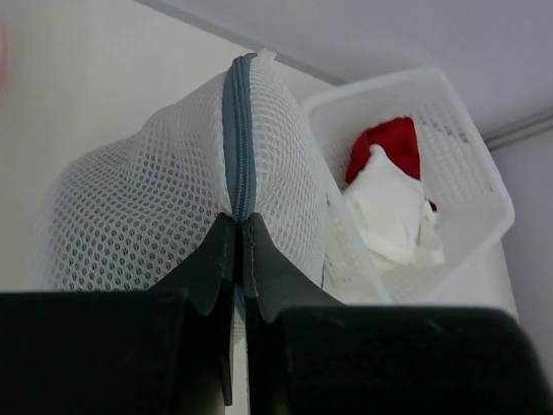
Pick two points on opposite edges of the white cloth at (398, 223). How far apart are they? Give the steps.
Real span ≈ 14.9 cm
Endpoints: (368, 161), (419, 266)
Span in the image = √((419 − 368)² + (266 − 161)²) = 117 px
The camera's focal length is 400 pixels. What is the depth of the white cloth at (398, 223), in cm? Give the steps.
Depth = focal length × real span ÷ span in the image = 400 × 14.9 ÷ 117 = 50.9 cm
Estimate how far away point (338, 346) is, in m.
0.03
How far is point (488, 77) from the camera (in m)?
0.65
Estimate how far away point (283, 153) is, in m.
0.16
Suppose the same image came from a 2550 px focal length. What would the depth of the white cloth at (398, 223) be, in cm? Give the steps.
Depth = focal length × real span ÷ span in the image = 2550 × 14.9 ÷ 117 = 324.7 cm
